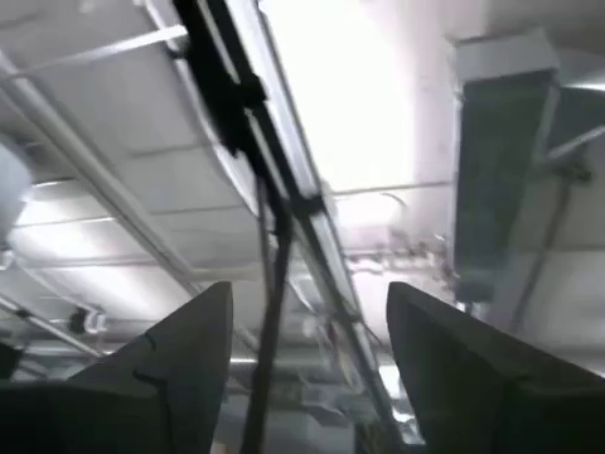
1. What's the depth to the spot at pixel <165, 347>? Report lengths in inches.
Approximately 2.6 inches.
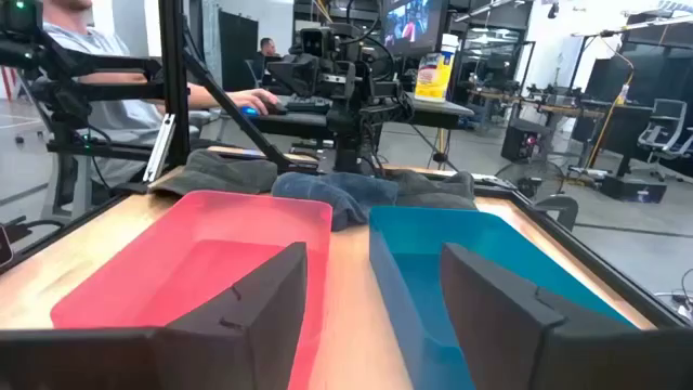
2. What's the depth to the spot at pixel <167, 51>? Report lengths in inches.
Approximately 26.4 inches.
